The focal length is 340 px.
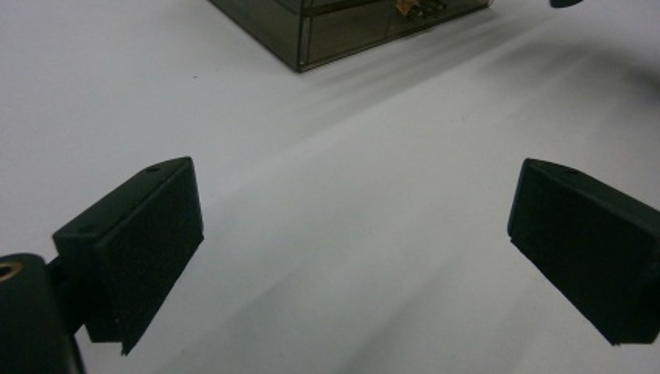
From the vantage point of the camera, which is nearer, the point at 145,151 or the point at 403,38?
the point at 145,151

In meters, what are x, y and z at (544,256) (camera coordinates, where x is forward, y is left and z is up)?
(0.082, -0.052, -0.017)

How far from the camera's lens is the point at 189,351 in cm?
10.7

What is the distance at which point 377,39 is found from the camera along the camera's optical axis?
0.796 ft

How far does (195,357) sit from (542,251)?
0.344 ft

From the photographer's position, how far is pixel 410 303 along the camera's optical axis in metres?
0.128

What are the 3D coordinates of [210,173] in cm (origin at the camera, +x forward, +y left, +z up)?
(15.4, 5.4, 0.6)

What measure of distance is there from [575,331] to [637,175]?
12.4cm

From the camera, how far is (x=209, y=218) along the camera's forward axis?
5.47 inches

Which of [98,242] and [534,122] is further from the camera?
[534,122]

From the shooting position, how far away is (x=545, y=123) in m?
0.215

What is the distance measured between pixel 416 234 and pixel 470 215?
31mm

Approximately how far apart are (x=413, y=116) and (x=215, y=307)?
149 millimetres

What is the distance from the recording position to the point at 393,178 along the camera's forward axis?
16.7 centimetres

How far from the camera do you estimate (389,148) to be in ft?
0.593

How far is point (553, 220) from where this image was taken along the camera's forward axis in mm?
78

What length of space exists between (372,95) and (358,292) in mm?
127

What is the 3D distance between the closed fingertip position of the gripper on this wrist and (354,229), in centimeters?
3.8

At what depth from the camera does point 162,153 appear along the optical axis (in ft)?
0.516

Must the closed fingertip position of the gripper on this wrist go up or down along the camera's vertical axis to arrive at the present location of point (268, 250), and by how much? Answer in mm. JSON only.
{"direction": "down", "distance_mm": 23}

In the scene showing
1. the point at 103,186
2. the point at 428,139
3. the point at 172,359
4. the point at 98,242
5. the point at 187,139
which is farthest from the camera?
the point at 428,139

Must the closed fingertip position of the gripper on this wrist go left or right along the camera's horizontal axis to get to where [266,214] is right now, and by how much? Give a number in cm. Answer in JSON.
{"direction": "left", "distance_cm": 3.7}

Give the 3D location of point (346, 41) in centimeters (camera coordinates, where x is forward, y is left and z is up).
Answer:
(22.0, -1.1, 9.5)

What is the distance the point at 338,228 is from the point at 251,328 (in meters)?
0.052

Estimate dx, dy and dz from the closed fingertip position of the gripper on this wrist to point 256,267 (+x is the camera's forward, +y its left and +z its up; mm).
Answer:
(17, 38, -28)

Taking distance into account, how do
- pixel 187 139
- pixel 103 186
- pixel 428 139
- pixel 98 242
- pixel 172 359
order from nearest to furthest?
1. pixel 98 242
2. pixel 172 359
3. pixel 103 186
4. pixel 187 139
5. pixel 428 139

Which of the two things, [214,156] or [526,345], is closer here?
[526,345]
